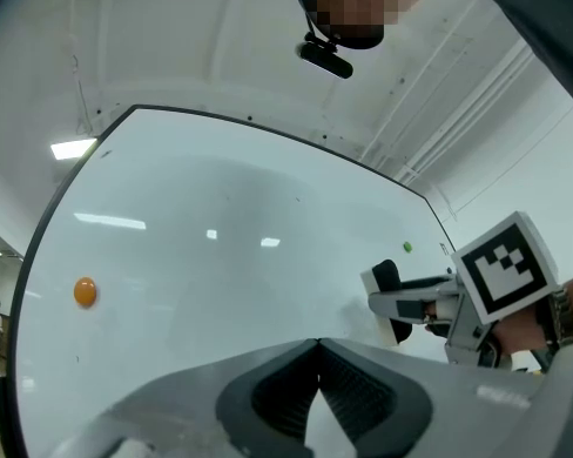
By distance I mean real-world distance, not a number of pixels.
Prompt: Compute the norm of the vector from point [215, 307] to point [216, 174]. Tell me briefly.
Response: About 22.4 cm apart.

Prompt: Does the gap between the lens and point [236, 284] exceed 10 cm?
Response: yes

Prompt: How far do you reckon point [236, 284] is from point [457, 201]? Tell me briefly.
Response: Close to 266.4 cm.

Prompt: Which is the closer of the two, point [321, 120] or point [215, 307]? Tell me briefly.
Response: Point [215, 307] is nearer.

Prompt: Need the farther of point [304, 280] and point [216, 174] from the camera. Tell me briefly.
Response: Point [216, 174].

